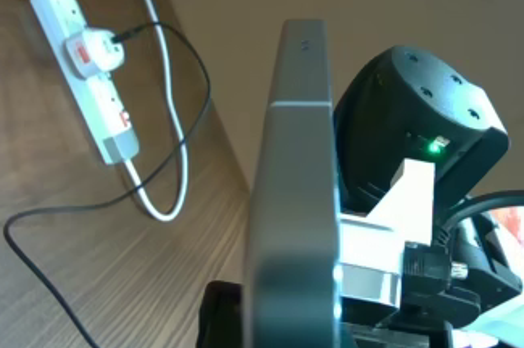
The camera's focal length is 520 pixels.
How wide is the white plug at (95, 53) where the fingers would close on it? 1.8 in
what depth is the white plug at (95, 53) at 21.9 in
